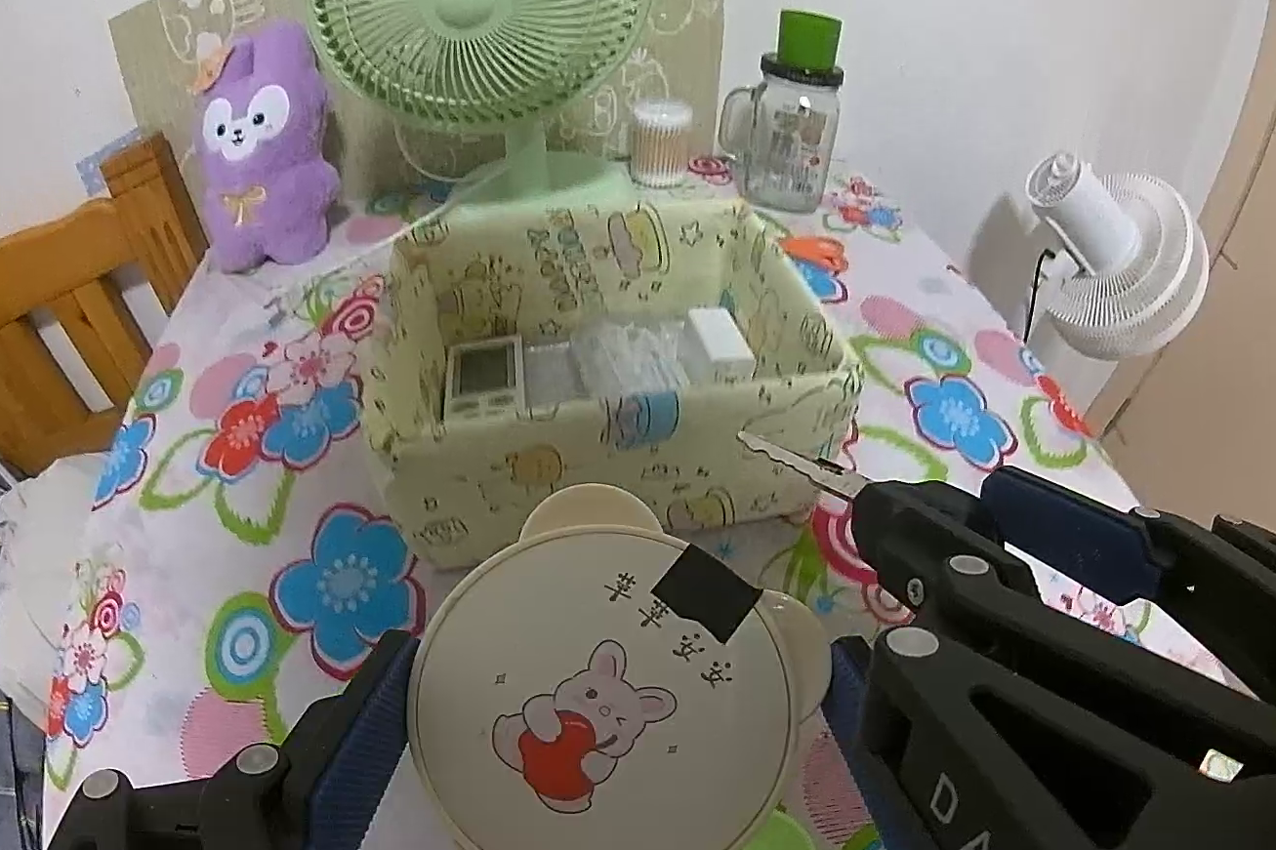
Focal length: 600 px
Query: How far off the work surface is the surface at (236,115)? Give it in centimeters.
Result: 14.4 centimetres.
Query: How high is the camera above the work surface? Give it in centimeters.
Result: 25.2 centimetres.
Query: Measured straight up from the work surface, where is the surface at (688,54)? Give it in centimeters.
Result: 11.5 centimetres.
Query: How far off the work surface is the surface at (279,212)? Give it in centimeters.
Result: 5.2 centimetres.
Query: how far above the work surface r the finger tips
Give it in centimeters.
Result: 12.7 centimetres.
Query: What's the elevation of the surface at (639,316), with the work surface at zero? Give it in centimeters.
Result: 2.7 centimetres.
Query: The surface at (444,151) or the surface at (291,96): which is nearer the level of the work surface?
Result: The surface at (444,151).
